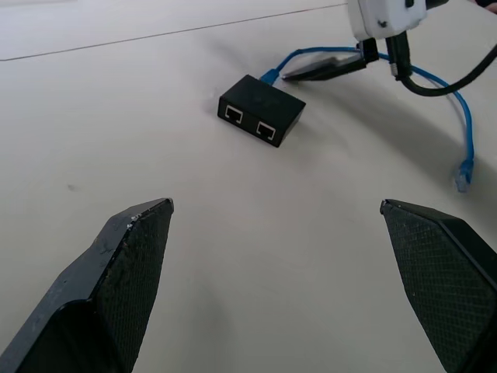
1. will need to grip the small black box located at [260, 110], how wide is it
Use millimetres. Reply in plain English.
The span of the small black box located at [260, 110] from edge to edge is 55 mm.
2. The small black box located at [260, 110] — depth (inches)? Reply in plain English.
The small black box located at [260, 110] is at a depth of 8.6 in.
